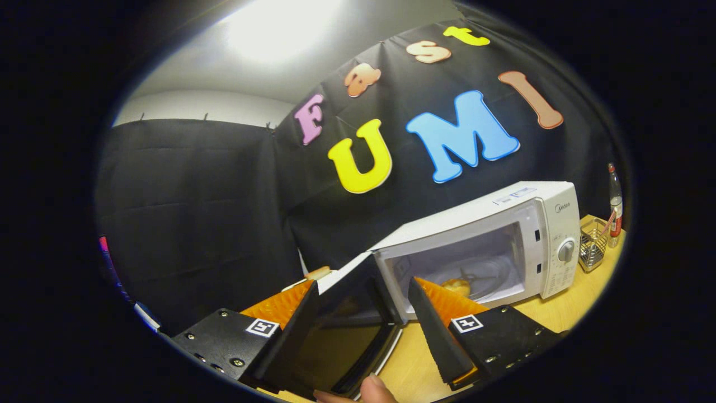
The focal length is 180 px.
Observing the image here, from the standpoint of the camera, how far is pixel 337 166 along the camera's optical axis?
792 mm

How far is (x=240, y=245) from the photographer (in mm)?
704

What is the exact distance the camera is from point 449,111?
491 mm

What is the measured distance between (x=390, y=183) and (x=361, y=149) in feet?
0.698

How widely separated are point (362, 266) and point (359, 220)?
1.579 ft

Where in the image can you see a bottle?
(615,207)

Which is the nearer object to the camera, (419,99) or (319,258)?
(419,99)

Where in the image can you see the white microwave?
(503, 246)

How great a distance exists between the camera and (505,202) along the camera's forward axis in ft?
0.827

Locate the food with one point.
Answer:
(457, 286)

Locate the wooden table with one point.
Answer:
(565, 313)

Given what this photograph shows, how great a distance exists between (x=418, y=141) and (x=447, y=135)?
0.361 ft

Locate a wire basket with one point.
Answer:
(593, 246)

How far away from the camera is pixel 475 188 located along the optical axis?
49.4 cm

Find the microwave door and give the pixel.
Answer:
[341, 330]

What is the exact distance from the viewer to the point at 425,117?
54.4 centimetres

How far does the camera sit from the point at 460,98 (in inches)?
17.78

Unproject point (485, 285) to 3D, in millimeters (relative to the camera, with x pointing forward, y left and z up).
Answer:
(304, -271, -195)

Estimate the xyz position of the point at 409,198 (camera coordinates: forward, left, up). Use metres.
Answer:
(0.629, -0.162, 0.039)

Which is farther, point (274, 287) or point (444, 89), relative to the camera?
point (274, 287)

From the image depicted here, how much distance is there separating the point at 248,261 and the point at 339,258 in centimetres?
44.5

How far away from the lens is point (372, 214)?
71.9cm

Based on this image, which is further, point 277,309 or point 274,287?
point 274,287
